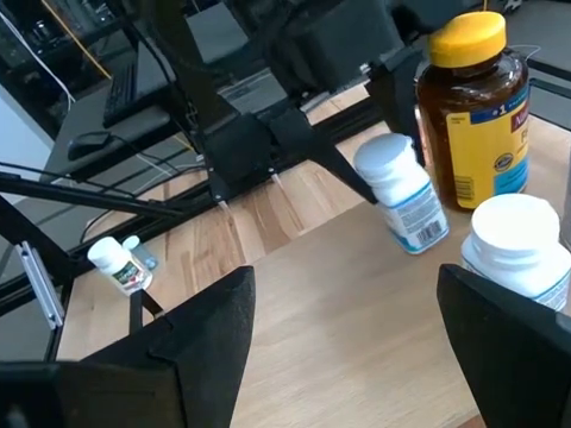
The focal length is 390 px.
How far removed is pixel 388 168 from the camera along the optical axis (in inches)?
9.54

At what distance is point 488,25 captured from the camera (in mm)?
220

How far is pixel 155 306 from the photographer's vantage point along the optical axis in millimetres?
359

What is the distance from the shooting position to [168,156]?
976 millimetres

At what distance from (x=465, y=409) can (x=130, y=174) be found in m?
0.955

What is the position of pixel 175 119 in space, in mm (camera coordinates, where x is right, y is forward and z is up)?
(-282, 1018, 244)

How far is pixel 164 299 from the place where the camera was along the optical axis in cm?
59.4

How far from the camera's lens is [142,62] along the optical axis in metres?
1.202

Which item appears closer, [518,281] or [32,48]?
[518,281]

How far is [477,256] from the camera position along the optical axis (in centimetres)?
19.2

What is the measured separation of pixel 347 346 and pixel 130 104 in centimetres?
104.4

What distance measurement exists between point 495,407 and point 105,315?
64.7 cm

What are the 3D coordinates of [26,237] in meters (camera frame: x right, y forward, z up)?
(-0.433, 0.678, -0.039)

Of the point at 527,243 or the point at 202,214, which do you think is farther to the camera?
the point at 202,214

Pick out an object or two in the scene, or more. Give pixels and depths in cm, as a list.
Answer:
- smaller white-capped bottle (519, 244): 17.0 cm
- yellow cap (468, 41): 21.8 cm

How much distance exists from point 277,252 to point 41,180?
21.45 inches

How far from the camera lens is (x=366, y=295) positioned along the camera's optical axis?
281 millimetres

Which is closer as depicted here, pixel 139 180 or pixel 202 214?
pixel 202 214
